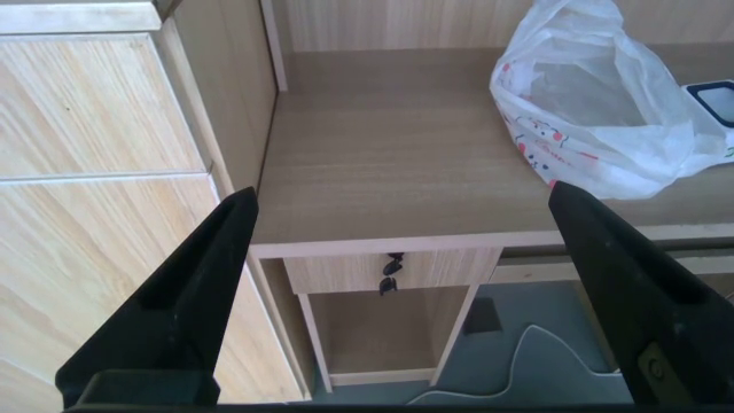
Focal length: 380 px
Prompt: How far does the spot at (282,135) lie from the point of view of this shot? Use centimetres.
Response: 57.4 centimetres

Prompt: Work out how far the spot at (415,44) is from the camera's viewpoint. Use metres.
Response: 0.746 metres

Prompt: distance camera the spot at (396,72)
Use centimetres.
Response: 68.8 centimetres

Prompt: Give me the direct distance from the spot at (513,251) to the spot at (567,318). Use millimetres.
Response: 767 millimetres

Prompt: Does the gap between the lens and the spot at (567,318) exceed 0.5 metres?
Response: yep

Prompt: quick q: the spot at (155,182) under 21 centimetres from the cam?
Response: nope

